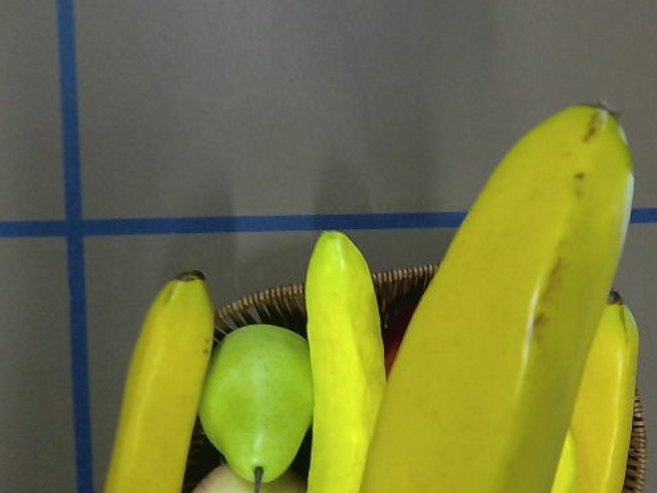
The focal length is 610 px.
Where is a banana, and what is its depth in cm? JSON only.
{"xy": [167, 366], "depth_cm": 30.8}
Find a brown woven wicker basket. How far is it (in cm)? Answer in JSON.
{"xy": [280, 305], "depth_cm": 36.1}
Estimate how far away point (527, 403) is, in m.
0.12
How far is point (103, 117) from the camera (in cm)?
38.2
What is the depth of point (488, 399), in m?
0.12
